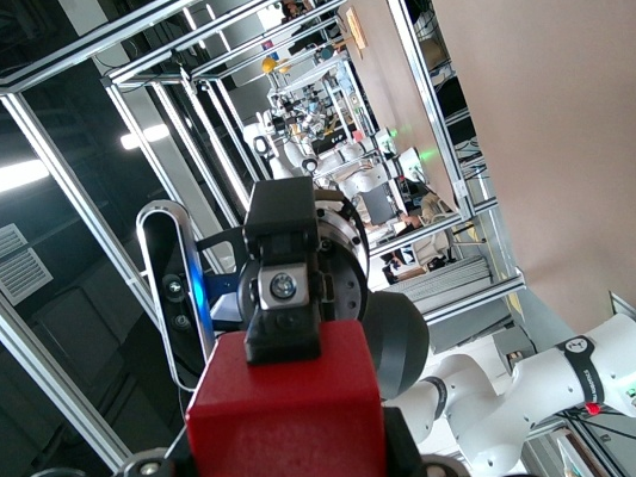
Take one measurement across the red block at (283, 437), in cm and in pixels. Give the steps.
True size ~ 5.1 cm
Endpoints: (191, 446), (384, 428)
Size in pixels = sqrt((384 - 191)**2 + (446 - 428)**2) = 194 px
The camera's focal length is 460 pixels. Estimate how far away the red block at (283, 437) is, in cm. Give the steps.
Distance from the camera = focal length * true size / size in pixels = 460 * 5.1 / 194 = 12.1 cm
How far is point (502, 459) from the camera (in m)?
0.76
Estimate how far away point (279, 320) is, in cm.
14.4
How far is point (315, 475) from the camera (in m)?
0.12
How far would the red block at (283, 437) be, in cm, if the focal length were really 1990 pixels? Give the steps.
Distance from the camera = focal length * true size / size in pixels = 1990 * 5.1 / 194 = 52.3 cm
